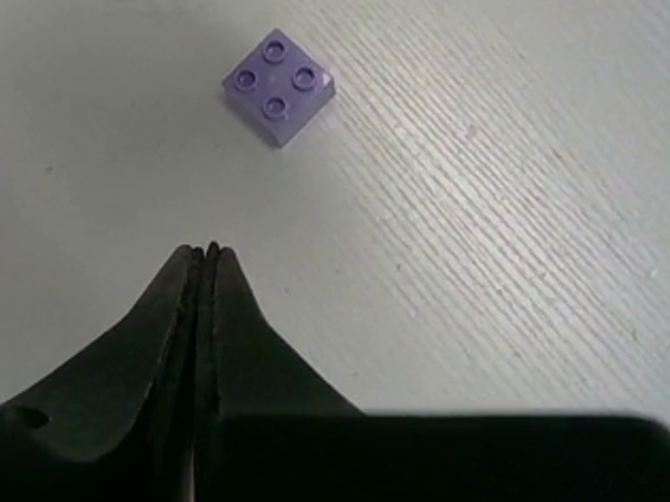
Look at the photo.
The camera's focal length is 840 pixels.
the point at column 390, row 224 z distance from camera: 13 inches
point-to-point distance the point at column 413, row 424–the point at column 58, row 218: 13 inches
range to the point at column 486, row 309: 13 inches
